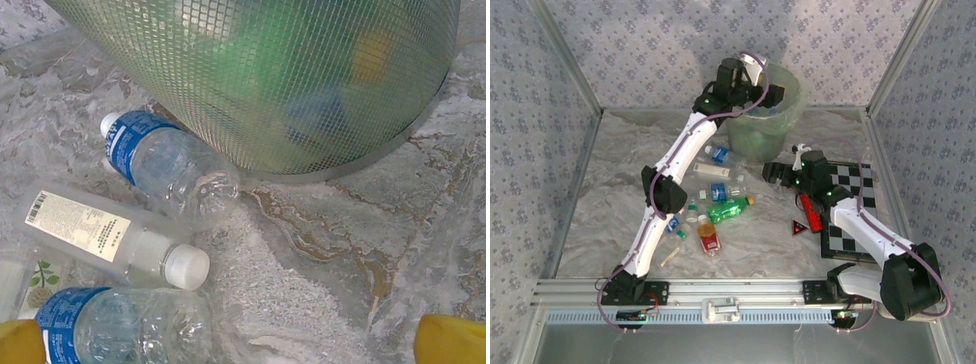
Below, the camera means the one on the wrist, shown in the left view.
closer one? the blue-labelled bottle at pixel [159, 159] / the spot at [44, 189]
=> the blue-labelled bottle at pixel [159, 159]
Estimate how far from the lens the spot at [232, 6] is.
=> 146 mm
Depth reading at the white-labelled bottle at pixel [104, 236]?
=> 276 mm
